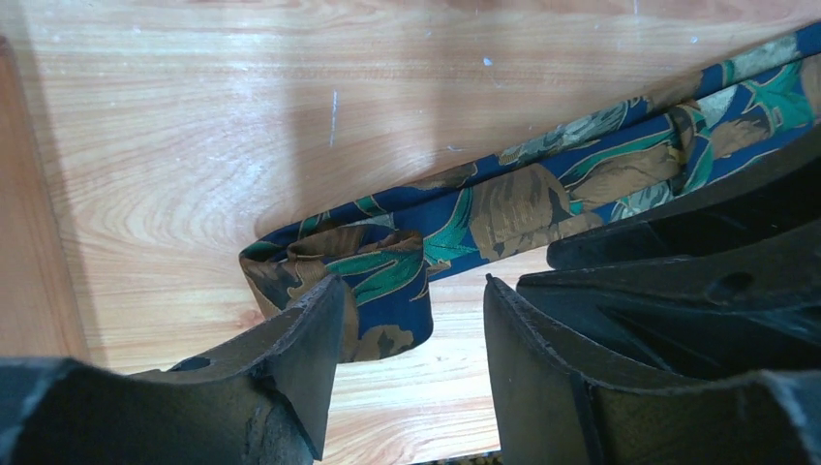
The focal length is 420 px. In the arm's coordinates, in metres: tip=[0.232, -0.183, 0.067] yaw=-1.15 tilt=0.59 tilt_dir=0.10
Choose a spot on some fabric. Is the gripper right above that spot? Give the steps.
Fabric: pixel (645, 150)
Spot straight below the gripper: (409, 274)
Gap right in the picture ≈ 0.120 m
Gap up in the picture ≈ 0.041 m
Picture right, in the arm's axes = (cos(yaw), sin(yaw)) = (cos(-1.15), sin(-1.15)) = (0.408, -0.913)
Picture up, in the arm's axes = (-sin(yaw), cos(yaw)) = (0.913, 0.408)
Move = gap right · picture right + gap up · picture up = 0.120 · (0.408, -0.913) + 0.041 · (0.913, 0.408) = (0.086, -0.093) m
Target = tip + move = (0.232, -0.183) + (0.086, -0.093) = (0.318, -0.276) m
Length of the move = √(0.086² + (-0.093)²) = 0.127 m
Lined up (within 0.02 m)? 0.127 ≥ 0.02, so no
